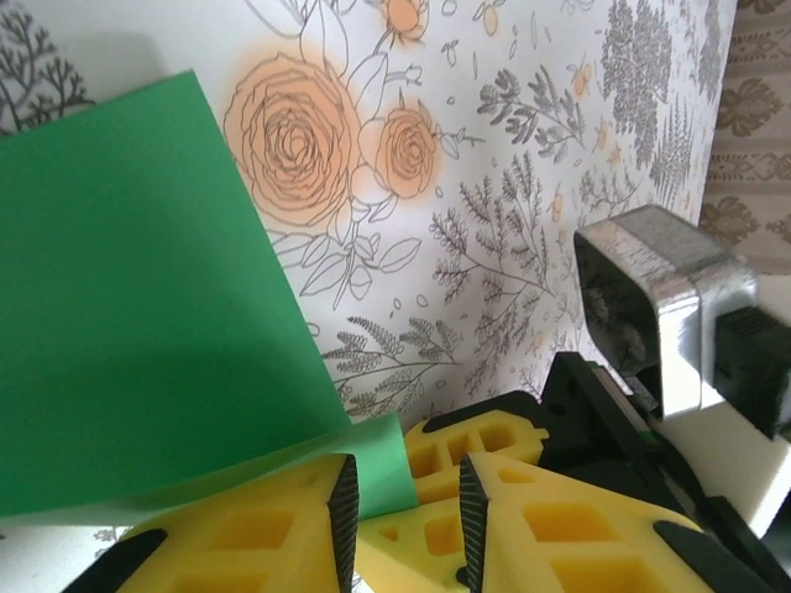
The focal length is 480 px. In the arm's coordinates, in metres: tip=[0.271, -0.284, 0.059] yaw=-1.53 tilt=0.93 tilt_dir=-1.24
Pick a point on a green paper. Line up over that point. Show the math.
Green paper: pixel (163, 365)
Spot straight below the gripper: (291, 422)
Gap right in the image ≈ -0.029 m
Gap up in the image ≈ 0.023 m
Image right, in the arm's axes = (cos(yaw), sin(yaw)) = (cos(-1.53), sin(-1.53)) = (0.041, -0.999)
Image up, in the arm's axes = (-sin(yaw), cos(yaw)) = (0.999, 0.041)
Move = gap right × image right + gap up × image up = -0.029 × (0.041, -0.999) + 0.023 × (0.999, 0.041) = (0.022, 0.030) m
New position = tip + move = (0.271, -0.284) + (0.022, 0.030) = (0.293, -0.254) m
Distance to move = √(0.022² + 0.030²) = 0.037 m
Lined up before the move (within 0.02 m)? 0.037 ≥ 0.02, so no
